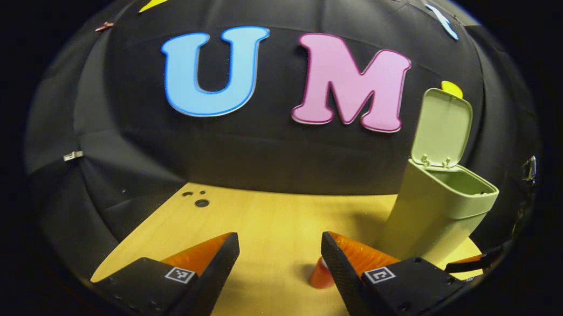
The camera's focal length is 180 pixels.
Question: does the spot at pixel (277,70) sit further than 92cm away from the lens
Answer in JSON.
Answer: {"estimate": false}

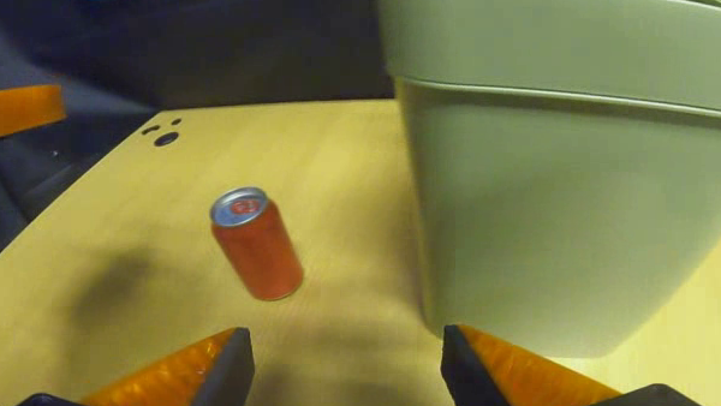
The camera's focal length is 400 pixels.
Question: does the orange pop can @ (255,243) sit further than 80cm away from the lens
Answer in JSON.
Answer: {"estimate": false}

